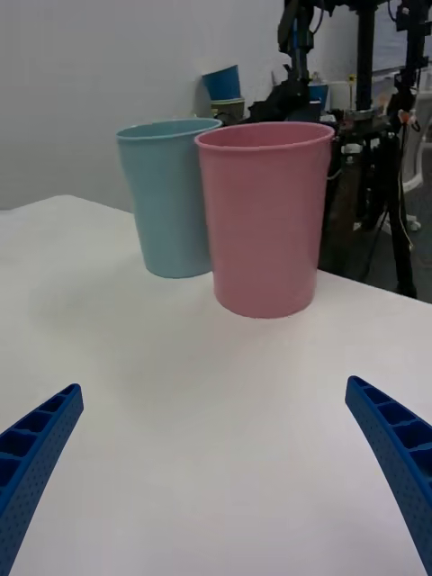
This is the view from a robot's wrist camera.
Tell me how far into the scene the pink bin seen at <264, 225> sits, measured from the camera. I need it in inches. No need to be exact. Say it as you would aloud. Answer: sixteen inches
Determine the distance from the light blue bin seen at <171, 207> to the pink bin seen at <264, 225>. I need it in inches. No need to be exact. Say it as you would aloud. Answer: seven inches
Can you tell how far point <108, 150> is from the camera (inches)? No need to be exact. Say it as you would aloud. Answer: sixty-six inches
